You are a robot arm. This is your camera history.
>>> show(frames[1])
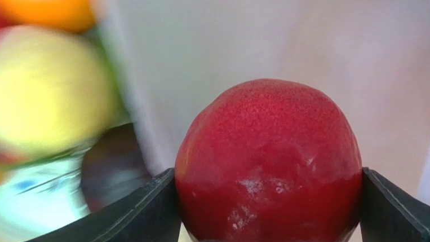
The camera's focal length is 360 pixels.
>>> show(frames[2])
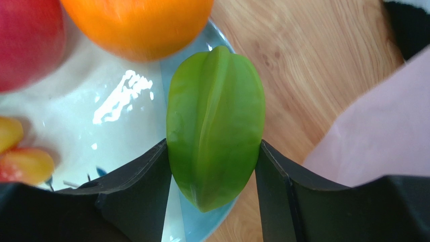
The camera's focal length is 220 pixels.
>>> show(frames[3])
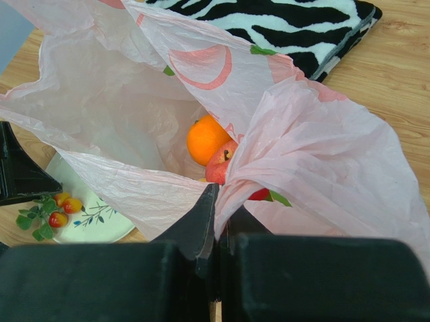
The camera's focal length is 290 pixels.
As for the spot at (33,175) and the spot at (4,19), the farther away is the spot at (4,19).
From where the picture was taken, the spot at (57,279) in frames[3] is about 32 mm away.
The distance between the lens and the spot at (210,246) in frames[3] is 77 mm.
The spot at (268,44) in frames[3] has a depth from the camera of 460 mm.
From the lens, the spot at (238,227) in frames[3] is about 90 mm away.
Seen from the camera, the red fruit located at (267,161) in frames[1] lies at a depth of 113 mm.
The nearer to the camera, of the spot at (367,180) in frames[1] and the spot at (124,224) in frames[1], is the spot at (124,224) in frames[1].
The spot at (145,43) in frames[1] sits 255 mm from the camera.
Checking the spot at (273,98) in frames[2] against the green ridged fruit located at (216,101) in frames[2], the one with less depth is the green ridged fruit located at (216,101) in frames[2].
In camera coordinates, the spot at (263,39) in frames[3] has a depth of 462 mm.
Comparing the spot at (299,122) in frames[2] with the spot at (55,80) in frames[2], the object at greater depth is the spot at (299,122) in frames[2].
